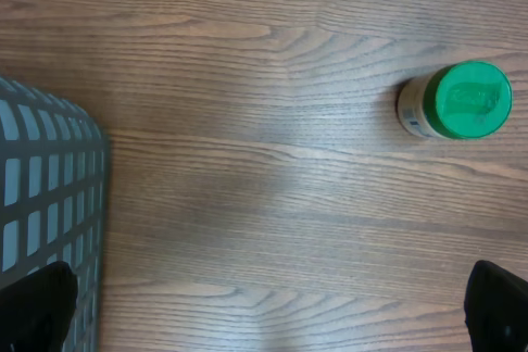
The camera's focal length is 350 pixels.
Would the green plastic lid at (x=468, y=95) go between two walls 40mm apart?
no
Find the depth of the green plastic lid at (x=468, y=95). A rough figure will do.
It's roughly 12in from the lens.
